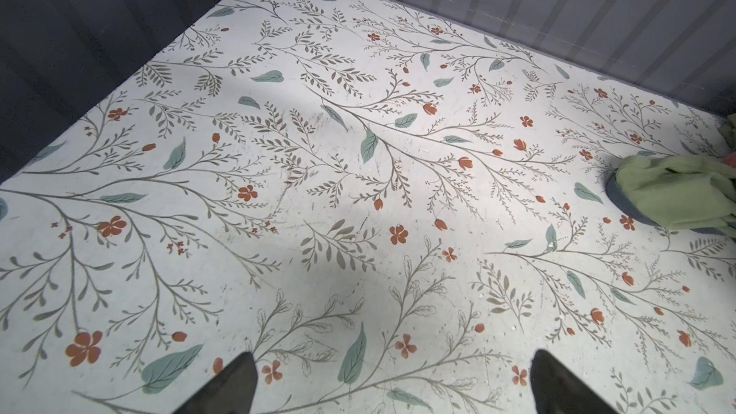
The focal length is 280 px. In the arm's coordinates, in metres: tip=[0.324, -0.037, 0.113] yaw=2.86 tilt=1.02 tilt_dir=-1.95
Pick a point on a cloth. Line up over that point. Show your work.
Cloth: pixel (688, 193)
Spot straight below the gripper: (366, 379)
Error right in the picture ≈ 0.285 m
Error up in the picture ≈ 0.134 m
Picture right, in the arm's axes = (cos(yaw), sin(yaw)) = (cos(2.86), sin(2.86)) = (-0.961, 0.278)
Picture up, in the arm's axes = (-sin(yaw), cos(yaw)) = (-0.278, -0.961)
Move = error right * picture right + error up * picture up = 0.285 * (-0.961, 0.278) + 0.134 * (-0.278, -0.961) = (-0.311, -0.050) m
Goal = tip + move = (0.324, -0.037) + (-0.311, -0.050) = (0.013, -0.087) m
Distance to move = sqrt((-0.311)^2 + (-0.050)^2) = 0.315 m
Lined up before the move (within 0.02 m)? 0.315 >= 0.02, so no
